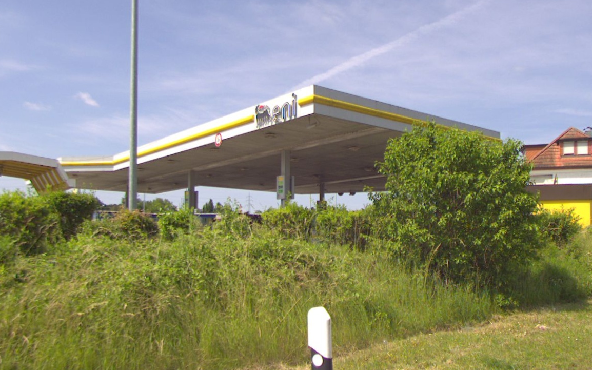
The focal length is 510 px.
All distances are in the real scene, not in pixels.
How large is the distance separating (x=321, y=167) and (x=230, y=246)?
25.8m

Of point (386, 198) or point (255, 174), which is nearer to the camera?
point (386, 198)

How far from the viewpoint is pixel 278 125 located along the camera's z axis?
20.5 meters

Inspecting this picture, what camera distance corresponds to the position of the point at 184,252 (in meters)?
6.78

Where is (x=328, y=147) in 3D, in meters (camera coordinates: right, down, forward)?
(1.64, -1.79, 25.34)

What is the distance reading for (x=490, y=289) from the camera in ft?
30.5

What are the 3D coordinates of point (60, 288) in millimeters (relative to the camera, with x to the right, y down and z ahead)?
(-2337, 985, 5093)

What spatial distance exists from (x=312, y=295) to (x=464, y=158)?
4.38 meters

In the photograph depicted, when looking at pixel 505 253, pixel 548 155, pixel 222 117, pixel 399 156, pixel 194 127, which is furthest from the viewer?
pixel 548 155

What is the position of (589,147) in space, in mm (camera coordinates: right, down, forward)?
(24133, -3024, 41287)

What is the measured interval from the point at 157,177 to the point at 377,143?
1882cm

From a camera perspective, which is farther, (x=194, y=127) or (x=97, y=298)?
(x=194, y=127)

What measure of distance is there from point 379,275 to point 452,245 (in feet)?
6.08

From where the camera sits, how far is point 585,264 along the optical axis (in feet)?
39.6

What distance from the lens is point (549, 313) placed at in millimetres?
8480

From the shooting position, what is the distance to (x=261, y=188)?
45.2 m

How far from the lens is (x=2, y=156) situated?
2244 cm

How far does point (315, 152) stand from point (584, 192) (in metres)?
17.4

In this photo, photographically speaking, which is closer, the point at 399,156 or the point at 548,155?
the point at 399,156

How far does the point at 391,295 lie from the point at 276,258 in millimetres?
1891

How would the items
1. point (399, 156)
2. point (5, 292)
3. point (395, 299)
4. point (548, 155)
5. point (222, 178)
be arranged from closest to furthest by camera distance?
point (5, 292), point (395, 299), point (399, 156), point (222, 178), point (548, 155)

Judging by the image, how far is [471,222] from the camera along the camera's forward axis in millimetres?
9654

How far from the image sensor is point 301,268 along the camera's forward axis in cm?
731
